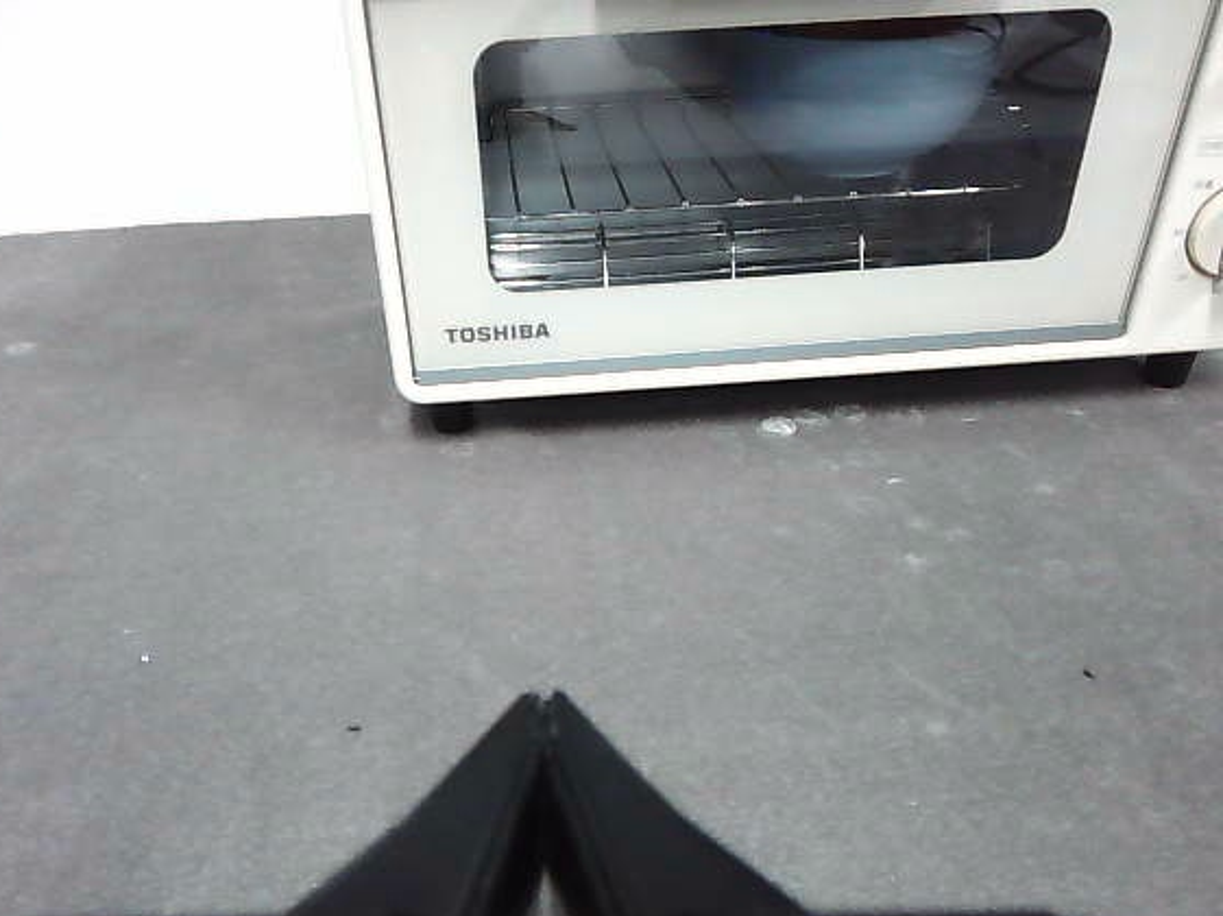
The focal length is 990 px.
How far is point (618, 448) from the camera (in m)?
0.420
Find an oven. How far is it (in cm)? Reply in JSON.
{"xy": [779, 147], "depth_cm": 36.1}
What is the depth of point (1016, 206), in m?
0.375
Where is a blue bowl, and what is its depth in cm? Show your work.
Pixel: (846, 107)
Endpoints: (736, 106), (984, 99)
Size in pixels = sqrt((984 - 736)^2 + (106 - 99)^2) = 248 px
True size ≈ 8.8 cm
Distance = focal length * true size / size in pixels = 990 * 8.8 / 248 = 35.1 cm
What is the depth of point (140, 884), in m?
0.247
